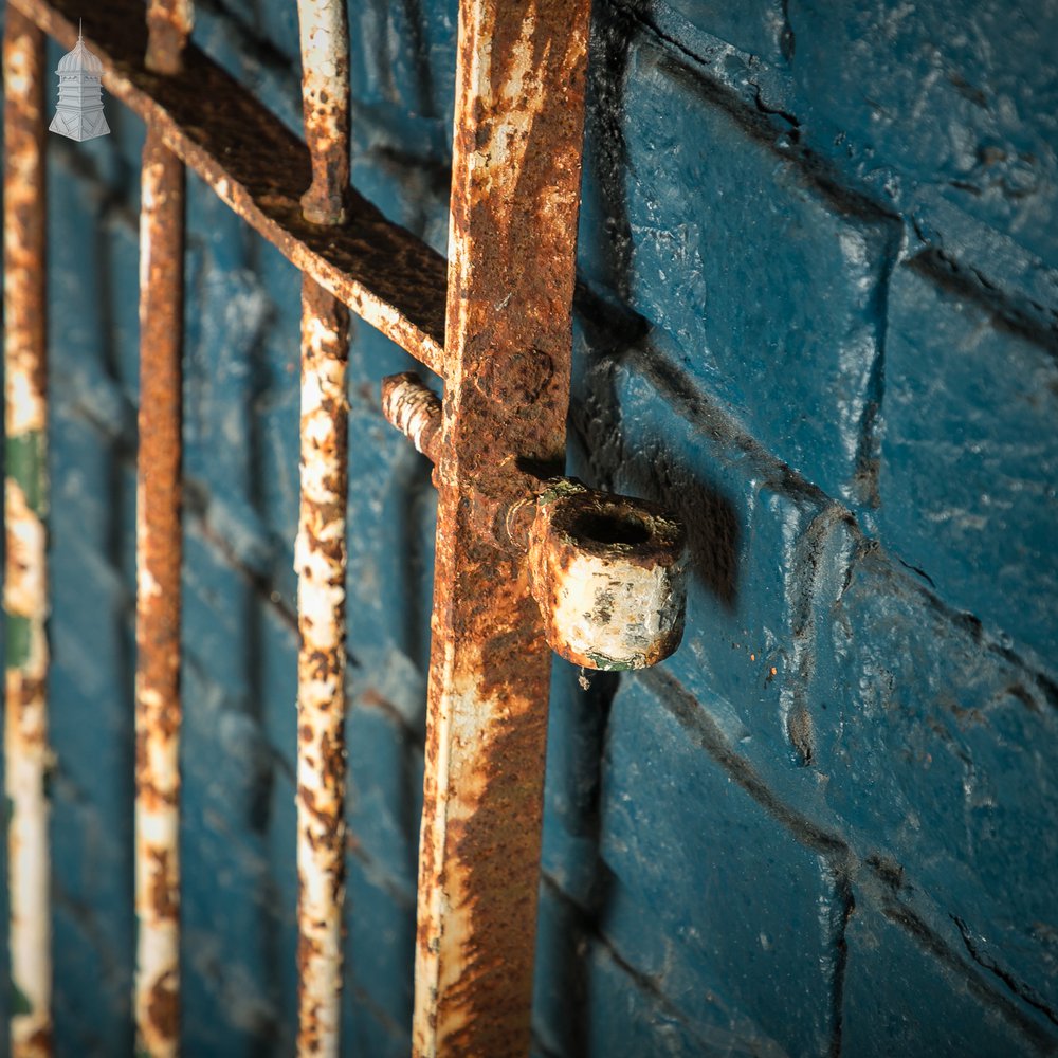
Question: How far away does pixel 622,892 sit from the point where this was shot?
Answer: Around 88 centimetres.

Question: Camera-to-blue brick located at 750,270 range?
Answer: Around 70 centimetres.

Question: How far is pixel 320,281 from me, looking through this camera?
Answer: Around 77 centimetres.

